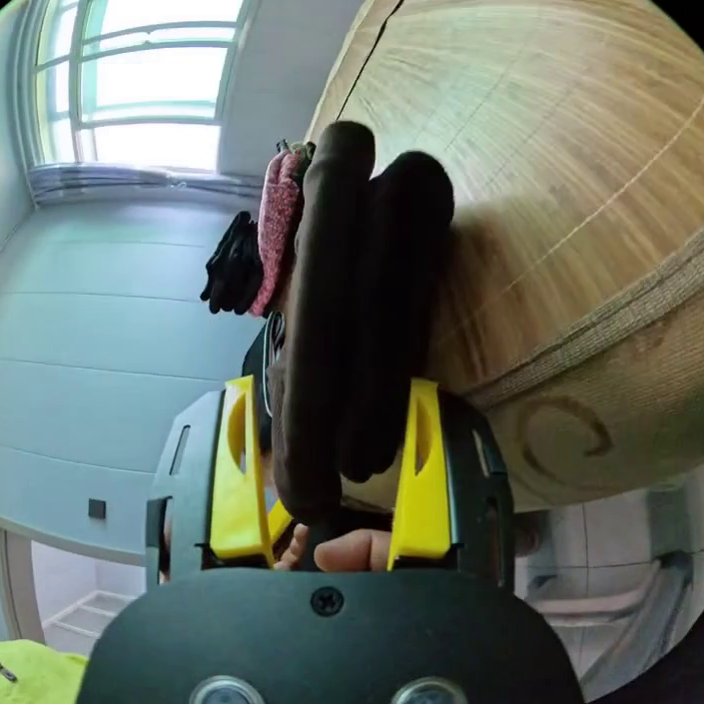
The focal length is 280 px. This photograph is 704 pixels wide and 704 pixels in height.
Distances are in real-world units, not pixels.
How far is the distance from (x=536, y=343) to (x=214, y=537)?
15.1cm

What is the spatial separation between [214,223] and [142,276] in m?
0.862

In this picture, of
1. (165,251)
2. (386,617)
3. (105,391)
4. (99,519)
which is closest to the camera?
(386,617)

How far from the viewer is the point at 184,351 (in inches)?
66.38

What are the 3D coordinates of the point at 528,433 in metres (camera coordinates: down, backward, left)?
(0.042, -0.135, -0.100)

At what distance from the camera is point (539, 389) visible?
0.123 meters

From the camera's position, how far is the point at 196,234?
2197 millimetres

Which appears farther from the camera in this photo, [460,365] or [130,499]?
[130,499]

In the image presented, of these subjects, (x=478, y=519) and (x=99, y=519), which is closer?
(x=478, y=519)

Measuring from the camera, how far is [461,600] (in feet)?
0.127

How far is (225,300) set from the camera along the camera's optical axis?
107.0cm

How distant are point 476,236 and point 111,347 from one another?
7.110ft

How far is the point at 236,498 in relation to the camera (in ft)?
0.209

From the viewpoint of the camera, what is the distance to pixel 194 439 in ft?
0.260

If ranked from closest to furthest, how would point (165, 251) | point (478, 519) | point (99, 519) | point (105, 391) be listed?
point (478, 519) < point (99, 519) < point (105, 391) < point (165, 251)

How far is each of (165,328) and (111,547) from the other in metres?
1.467

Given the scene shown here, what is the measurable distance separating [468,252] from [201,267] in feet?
7.725

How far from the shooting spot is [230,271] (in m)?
0.986

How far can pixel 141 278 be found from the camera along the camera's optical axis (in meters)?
1.810

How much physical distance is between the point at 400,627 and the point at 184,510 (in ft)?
0.198

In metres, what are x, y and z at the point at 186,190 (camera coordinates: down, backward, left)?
(-1.648, -2.244, 1.576)

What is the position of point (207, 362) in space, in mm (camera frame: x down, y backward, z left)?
(52, -1712, 961)

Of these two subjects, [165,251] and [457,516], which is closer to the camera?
[457,516]
